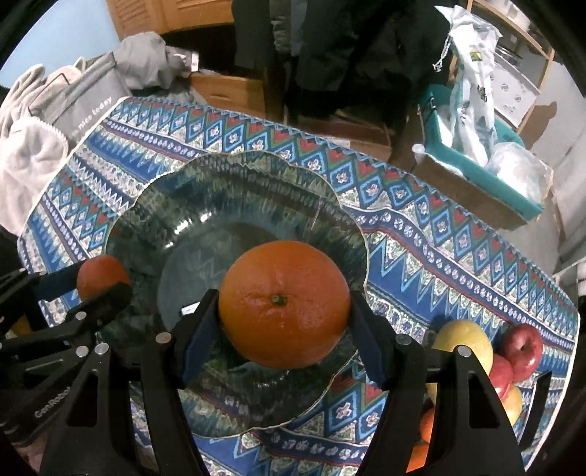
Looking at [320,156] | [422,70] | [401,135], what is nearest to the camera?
[320,156]

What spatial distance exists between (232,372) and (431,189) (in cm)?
27.5

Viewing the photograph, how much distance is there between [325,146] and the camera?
24.6 cm

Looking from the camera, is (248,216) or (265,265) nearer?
(265,265)

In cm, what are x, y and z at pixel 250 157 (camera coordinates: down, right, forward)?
(-7.7, -3.2, 20.8)

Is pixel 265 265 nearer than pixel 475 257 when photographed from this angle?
Yes

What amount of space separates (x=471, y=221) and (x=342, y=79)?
0.38m

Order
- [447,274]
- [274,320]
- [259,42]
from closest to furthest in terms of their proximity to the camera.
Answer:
[274,320]
[447,274]
[259,42]

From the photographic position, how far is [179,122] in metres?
0.28

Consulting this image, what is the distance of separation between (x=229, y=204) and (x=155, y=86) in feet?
2.14

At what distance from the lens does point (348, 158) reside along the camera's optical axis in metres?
0.24

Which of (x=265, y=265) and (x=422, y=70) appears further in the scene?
(x=422, y=70)

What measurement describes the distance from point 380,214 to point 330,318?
139mm

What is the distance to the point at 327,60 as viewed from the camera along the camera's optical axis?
13.16 inches

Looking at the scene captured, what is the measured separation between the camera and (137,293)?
19.3cm

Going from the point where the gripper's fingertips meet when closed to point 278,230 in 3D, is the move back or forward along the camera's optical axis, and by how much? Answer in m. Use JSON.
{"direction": "forward", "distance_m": 0.086}

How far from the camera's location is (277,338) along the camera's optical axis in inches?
3.35

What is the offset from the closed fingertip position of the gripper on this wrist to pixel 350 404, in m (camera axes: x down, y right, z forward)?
(0.098, 0.053, 0.010)

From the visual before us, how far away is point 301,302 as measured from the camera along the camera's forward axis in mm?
88

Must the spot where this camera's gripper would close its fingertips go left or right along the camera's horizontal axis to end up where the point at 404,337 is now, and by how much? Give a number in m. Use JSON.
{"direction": "right", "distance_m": 0.045}

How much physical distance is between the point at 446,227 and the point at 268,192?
198 millimetres

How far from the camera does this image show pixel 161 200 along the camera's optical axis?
0.689ft

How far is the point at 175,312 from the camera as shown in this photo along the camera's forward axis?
0.19 m

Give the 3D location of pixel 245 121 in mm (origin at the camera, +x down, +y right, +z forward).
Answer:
(-152, -50, 267)

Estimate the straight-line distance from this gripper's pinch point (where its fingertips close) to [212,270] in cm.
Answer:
10.7

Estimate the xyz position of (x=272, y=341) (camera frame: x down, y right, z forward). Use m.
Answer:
(0.043, -0.005, 0.085)

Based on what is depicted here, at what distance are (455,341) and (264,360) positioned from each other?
0.487 feet
